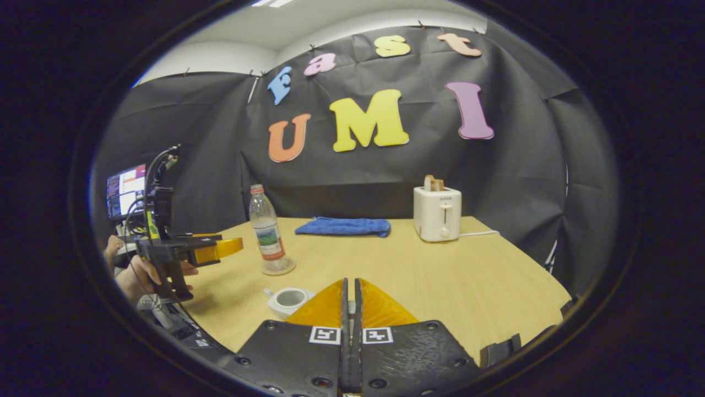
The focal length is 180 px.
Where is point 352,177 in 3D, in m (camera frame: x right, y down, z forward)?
(-0.009, -0.127, 0.754)

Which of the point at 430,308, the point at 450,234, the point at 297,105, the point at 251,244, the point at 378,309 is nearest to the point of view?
the point at 378,309

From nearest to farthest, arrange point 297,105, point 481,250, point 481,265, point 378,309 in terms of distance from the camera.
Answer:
point 378,309, point 481,265, point 481,250, point 297,105

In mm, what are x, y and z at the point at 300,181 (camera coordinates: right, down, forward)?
(-277, -127, 858)

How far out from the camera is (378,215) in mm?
741

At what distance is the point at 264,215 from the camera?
33.4 cm

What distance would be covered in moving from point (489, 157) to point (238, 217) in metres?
1.45

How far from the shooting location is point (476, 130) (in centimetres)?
48.2

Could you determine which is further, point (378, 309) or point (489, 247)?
point (489, 247)

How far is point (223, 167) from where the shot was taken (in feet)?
3.04

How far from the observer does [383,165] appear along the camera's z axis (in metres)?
0.69

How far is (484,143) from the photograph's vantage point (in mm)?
489

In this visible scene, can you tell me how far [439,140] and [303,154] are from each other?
645 millimetres

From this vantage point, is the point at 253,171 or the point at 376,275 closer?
the point at 376,275

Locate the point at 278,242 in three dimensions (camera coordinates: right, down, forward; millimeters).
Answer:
(-170, 100, 358)

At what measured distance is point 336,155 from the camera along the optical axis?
0.78 meters

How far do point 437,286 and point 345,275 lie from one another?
18.8 cm

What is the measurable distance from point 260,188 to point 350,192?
464mm

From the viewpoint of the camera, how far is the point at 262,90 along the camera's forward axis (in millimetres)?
941

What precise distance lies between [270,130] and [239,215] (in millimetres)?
687

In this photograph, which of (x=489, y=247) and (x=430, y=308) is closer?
(x=430, y=308)

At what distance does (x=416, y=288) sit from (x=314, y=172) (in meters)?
0.72

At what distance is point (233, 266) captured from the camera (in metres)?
0.36
